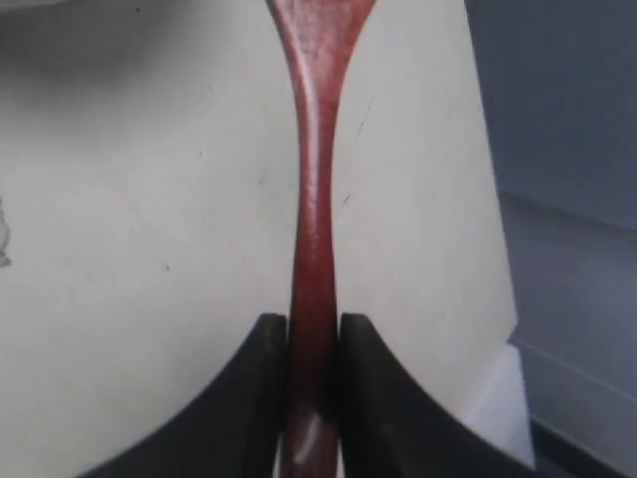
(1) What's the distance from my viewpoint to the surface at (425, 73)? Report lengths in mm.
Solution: 371
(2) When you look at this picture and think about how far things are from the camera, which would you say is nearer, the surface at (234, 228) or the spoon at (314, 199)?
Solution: spoon at (314, 199)
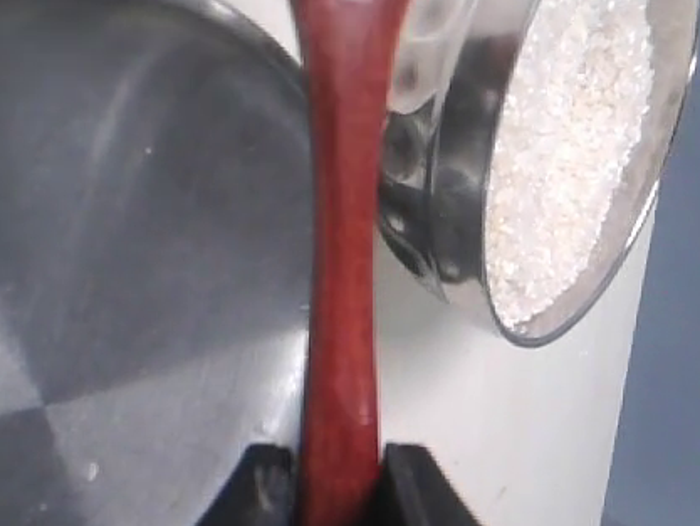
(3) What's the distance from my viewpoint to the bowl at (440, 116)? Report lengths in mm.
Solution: 194
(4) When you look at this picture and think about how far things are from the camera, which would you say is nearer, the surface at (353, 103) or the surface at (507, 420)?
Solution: surface at (353, 103)
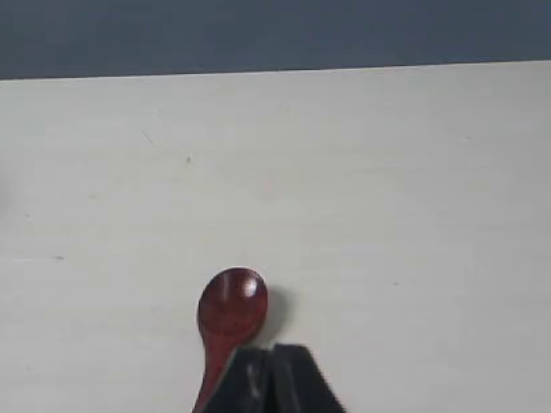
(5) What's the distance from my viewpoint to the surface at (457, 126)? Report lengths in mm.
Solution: 556
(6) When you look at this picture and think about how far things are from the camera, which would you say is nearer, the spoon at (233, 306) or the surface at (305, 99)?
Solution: spoon at (233, 306)
